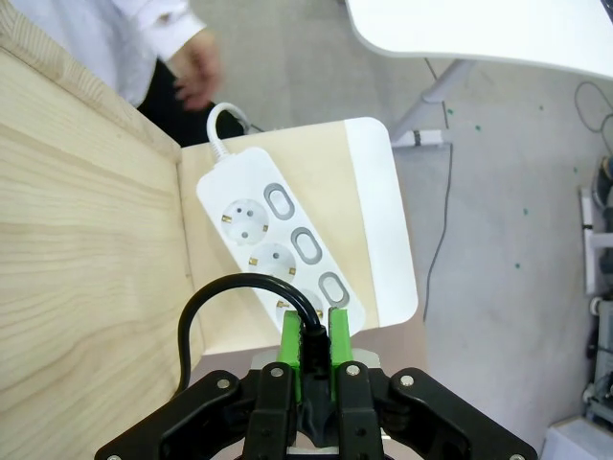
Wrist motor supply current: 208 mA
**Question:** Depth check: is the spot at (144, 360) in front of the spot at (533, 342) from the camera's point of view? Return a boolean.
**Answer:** true

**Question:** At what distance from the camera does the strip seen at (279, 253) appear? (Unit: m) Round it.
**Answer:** 0.3 m

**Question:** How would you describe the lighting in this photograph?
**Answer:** The scene is brightly and fairly evenly lit.

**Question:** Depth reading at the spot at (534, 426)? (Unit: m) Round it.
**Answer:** 1.3 m

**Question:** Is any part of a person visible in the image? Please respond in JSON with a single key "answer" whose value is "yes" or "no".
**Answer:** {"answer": "yes"}

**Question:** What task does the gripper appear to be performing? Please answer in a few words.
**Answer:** Handling a plug at a power strip

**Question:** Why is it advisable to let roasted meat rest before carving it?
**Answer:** Resting allows the juices to redistribute, so that the meat remains moist when it is carved.

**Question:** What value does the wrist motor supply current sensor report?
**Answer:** The wrist motor supply current is reported as 208 mA.

